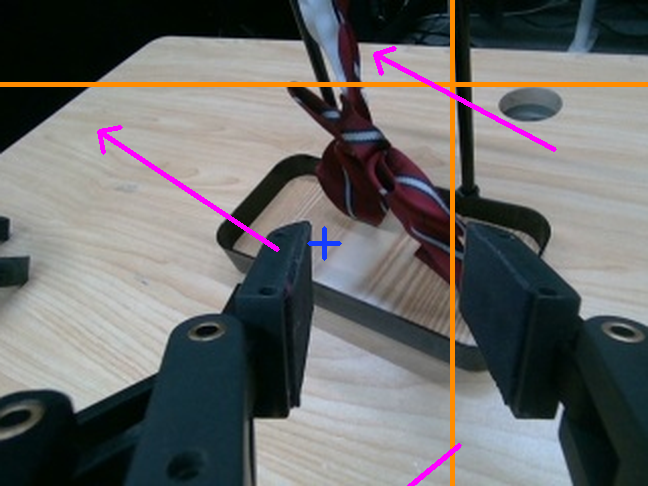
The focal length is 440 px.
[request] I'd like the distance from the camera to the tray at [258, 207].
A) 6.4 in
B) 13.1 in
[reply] B
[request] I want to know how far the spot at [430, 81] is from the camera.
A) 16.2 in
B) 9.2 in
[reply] A
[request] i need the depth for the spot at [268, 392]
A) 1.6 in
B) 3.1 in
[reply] B
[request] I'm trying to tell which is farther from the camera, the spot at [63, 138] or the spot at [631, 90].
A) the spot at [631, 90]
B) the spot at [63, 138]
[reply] B
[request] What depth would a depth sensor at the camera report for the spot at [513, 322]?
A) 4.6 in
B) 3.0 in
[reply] B
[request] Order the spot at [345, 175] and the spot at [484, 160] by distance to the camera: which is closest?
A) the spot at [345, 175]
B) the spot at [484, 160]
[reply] A
